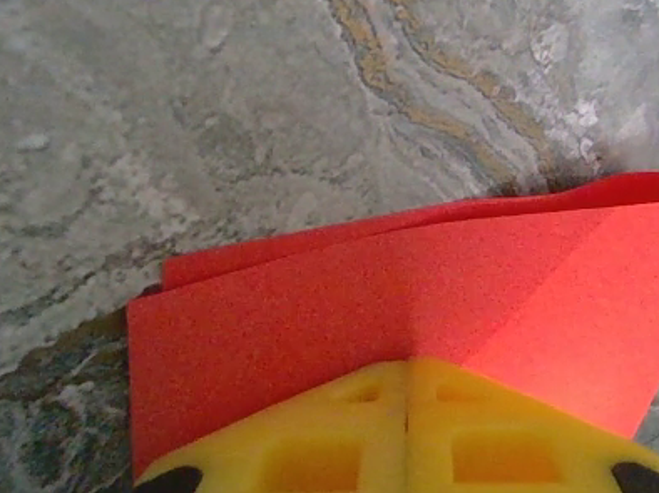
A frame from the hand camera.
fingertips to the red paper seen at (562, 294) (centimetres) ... 2.9
